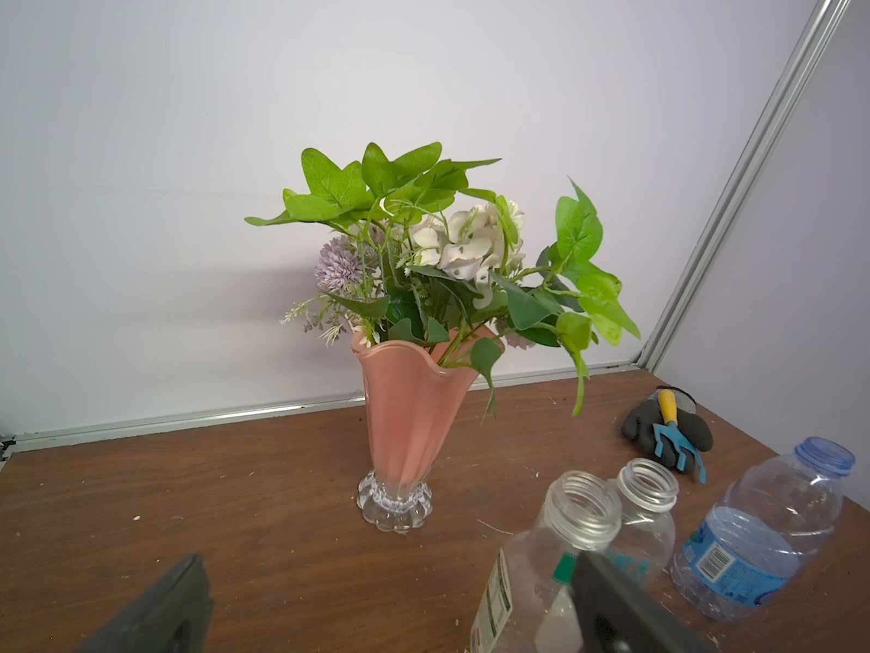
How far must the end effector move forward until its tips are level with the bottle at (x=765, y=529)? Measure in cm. 15.4
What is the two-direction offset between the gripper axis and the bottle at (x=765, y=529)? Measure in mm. 330 to the right; 177 down
